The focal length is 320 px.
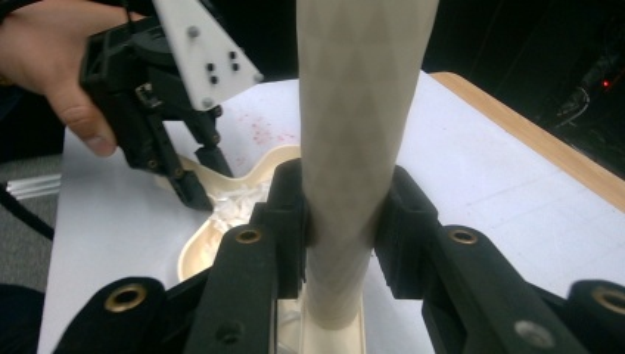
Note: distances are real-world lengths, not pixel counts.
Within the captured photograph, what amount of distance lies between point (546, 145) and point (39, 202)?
1.320m

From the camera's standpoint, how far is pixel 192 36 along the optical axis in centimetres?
15.7

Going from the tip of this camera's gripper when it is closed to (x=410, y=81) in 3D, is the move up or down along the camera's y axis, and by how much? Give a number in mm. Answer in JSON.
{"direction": "up", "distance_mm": 26}

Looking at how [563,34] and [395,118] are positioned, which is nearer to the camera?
[395,118]

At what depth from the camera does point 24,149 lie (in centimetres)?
105.5

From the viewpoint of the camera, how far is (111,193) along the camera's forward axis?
26.7cm

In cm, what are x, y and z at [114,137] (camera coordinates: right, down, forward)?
(-12.6, -2.5, 20.3)

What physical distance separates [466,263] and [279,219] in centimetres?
4.1

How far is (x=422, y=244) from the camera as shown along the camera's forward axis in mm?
78

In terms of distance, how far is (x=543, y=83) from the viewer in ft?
4.109

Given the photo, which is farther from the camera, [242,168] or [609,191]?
[609,191]

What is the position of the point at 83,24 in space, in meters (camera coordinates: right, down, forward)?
(-0.142, -0.095, 0.197)

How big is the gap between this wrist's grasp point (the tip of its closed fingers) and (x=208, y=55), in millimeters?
111

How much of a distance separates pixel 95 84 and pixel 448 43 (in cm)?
135.2

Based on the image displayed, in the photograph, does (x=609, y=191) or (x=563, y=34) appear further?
(x=563, y=34)

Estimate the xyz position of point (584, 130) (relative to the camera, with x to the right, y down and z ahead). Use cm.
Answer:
(136.0, -23.1, 158.6)

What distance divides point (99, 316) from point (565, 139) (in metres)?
2.048

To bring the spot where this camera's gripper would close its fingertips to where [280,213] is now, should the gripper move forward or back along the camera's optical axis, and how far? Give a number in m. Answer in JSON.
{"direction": "back", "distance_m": 0.036}

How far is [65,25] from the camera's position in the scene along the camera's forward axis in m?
0.194

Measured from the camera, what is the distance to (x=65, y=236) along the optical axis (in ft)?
0.769

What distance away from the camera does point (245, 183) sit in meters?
0.272

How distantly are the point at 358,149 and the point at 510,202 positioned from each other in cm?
30.4

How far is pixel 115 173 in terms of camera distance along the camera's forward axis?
0.933ft

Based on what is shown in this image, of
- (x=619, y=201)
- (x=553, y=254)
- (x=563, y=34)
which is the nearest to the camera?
(x=553, y=254)

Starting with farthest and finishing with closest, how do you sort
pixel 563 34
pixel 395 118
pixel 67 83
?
pixel 563 34, pixel 67 83, pixel 395 118

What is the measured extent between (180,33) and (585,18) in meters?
1.445

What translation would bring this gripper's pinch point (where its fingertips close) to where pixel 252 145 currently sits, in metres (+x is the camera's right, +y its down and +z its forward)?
(-0.070, -0.039, 0.220)
